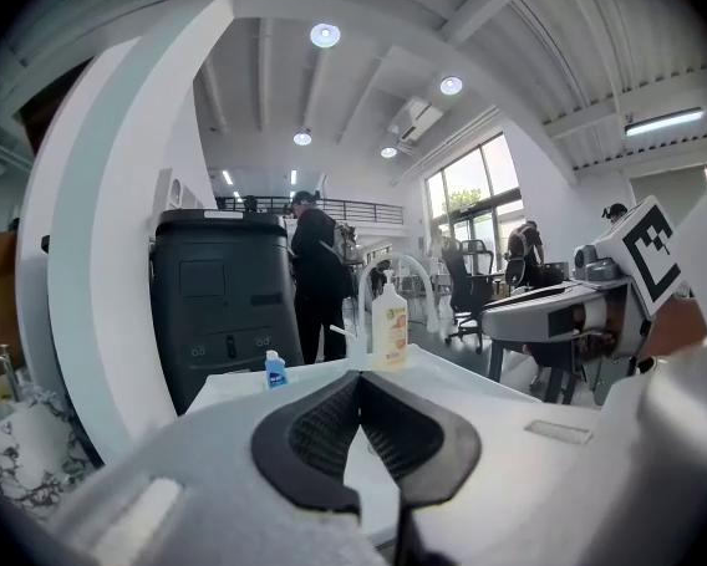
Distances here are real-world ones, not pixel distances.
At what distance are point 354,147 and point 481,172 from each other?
4.087 m

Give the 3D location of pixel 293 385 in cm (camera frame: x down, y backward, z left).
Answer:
(27.9, -46.4, 16.5)

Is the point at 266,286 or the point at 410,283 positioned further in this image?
the point at 410,283

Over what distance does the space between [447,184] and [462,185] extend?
0.636 m

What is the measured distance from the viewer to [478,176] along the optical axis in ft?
14.300

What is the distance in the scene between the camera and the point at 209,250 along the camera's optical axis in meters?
0.559

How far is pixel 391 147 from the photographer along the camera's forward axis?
5275 mm

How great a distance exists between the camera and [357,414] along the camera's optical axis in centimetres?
9.7

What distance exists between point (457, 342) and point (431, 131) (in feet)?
19.993

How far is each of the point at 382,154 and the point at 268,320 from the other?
6.553 m

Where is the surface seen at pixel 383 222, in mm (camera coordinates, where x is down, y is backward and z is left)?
(-2200, -6525, -1096)

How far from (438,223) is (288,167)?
17.248ft

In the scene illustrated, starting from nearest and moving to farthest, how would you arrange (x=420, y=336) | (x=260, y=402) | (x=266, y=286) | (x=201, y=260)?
(x=260, y=402) → (x=201, y=260) → (x=266, y=286) → (x=420, y=336)

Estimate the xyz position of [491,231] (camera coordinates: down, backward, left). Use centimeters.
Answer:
(-141.9, -444.7, -381.9)

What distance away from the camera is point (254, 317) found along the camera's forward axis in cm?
64.6

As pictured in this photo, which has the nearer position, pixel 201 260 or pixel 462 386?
pixel 462 386

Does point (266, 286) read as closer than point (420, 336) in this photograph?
Yes

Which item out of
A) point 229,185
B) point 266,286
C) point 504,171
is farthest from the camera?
point 229,185

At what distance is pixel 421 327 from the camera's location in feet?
8.642

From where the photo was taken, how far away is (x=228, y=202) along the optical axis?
494.8 centimetres

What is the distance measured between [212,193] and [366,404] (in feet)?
12.866

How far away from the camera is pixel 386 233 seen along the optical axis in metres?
6.557

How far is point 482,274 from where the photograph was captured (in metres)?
1.977
